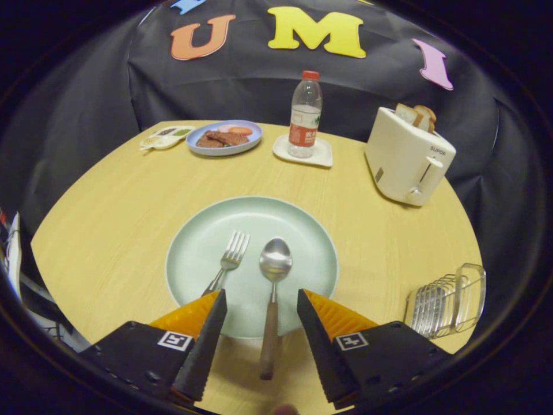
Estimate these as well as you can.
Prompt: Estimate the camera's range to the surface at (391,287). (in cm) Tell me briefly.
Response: The surface at (391,287) sits about 19.6 centimetres away.

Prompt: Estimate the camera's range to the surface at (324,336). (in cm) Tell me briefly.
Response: The surface at (324,336) sits about 7.4 centimetres away.

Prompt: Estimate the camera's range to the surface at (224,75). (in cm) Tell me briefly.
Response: The surface at (224,75) sits about 50.4 centimetres away.

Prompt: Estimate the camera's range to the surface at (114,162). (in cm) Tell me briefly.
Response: The surface at (114,162) sits about 36.5 centimetres away.

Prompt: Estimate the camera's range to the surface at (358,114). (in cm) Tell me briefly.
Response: The surface at (358,114) sits about 53.5 centimetres away.

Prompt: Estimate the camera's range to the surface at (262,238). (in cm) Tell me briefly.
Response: The surface at (262,238) sits about 23.9 centimetres away.

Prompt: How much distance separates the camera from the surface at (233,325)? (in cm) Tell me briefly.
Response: Estimated at 15.1 centimetres.

